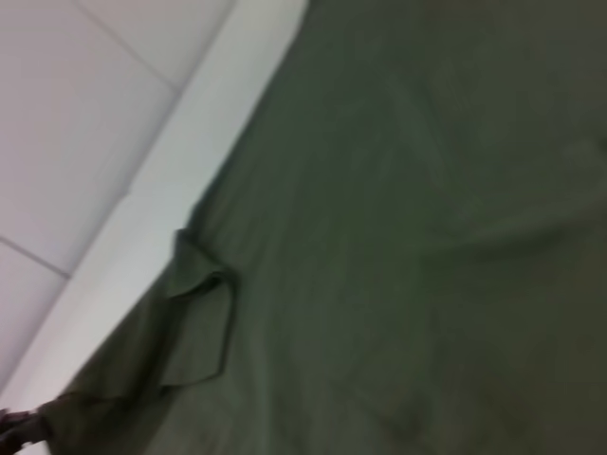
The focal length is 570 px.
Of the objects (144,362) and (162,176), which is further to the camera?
(162,176)

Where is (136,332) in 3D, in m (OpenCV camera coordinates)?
(-0.172, 0.102, 0.573)

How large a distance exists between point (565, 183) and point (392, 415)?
0.527 feet

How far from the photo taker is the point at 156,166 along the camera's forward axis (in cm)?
92.0

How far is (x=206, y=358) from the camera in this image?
0.48 m

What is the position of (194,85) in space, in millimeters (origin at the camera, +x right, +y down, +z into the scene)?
(-205, -259, 1035)

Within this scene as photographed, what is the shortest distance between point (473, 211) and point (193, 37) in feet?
2.89

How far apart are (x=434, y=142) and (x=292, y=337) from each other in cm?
17.9

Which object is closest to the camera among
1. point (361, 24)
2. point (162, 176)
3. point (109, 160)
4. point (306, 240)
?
point (306, 240)

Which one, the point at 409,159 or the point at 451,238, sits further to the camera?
the point at 409,159

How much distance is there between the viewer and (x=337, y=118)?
564 mm

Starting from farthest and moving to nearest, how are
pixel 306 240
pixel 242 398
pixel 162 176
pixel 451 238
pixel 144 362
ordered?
pixel 162 176, pixel 144 362, pixel 306 240, pixel 242 398, pixel 451 238

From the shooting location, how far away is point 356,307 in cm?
38.7

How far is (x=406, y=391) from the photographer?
1.053ft

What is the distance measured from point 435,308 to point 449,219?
2.54 inches

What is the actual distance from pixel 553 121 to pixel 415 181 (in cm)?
10.1

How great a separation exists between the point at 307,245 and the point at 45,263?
595 millimetres

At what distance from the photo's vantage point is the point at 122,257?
790 mm

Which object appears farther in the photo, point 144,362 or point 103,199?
point 103,199

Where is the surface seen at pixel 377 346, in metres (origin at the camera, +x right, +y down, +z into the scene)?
(0.042, 0.072, 0.354)

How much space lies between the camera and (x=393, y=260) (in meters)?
0.39

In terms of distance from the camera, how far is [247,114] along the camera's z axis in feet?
2.49

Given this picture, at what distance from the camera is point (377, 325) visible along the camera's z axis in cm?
36.3
